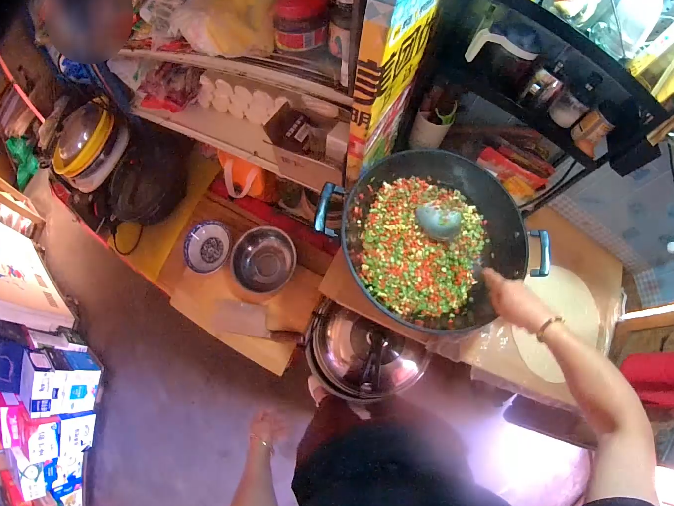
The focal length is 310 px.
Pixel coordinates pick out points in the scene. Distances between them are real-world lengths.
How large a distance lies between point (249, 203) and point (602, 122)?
3.312 ft

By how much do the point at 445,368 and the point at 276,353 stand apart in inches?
29.38

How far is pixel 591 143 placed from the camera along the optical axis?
405 millimetres

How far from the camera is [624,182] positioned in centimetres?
54.5

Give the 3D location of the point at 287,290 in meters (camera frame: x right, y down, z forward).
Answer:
(-0.151, 0.109, 0.918)

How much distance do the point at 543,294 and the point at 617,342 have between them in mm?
595

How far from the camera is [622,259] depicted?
71.8 cm

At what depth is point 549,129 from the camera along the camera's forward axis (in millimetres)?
466

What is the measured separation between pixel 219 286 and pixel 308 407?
72.0 cm

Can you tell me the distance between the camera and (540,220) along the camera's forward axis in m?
0.788

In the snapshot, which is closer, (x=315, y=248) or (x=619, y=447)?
(x=619, y=447)

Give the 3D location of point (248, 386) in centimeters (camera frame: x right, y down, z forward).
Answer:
(-42.1, 57.6, 124.2)

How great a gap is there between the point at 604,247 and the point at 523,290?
66.6 centimetres

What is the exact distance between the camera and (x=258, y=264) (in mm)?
912

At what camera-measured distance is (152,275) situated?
3.065 ft

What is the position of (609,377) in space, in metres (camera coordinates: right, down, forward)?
(0.315, 0.148, 0.230)

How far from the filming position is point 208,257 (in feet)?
3.049

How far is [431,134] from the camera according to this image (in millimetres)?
702

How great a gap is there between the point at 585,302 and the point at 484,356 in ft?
1.291
